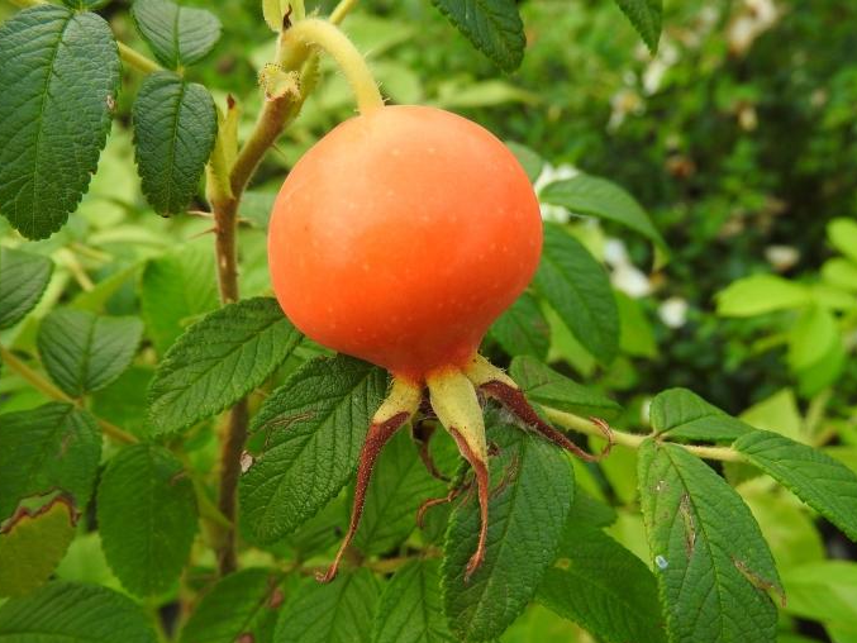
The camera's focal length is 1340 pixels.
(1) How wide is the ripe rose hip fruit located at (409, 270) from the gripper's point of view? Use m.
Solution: 0.024 metres
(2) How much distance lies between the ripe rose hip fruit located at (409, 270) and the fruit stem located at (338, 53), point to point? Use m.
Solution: 0.025 metres
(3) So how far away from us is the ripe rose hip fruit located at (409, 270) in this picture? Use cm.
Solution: 11.9 centimetres
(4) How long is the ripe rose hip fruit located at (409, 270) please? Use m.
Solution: 0.043 metres
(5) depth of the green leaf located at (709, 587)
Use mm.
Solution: 125 millimetres
